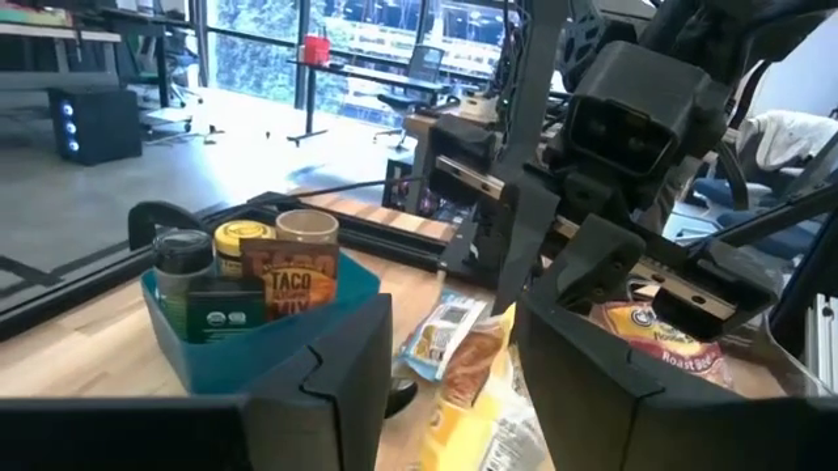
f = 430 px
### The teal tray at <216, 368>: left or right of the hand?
Left

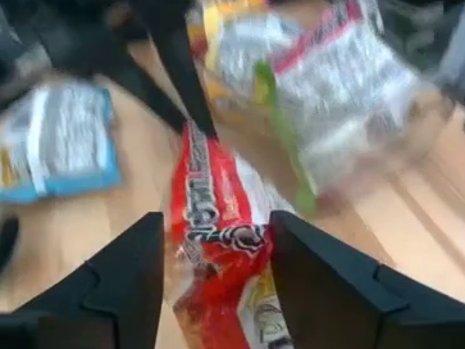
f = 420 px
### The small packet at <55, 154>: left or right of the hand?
Left

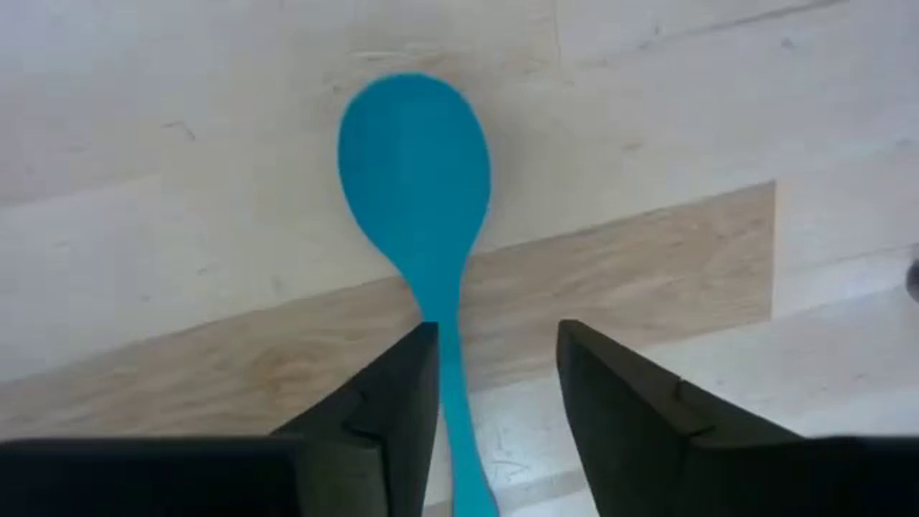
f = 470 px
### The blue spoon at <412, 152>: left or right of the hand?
Left

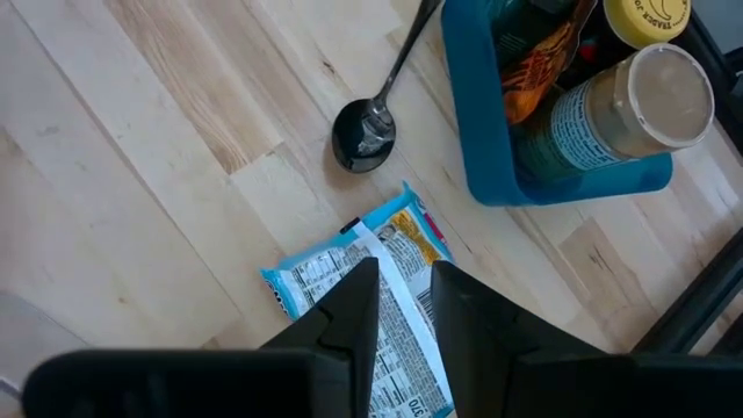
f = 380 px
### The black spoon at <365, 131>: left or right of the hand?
Left

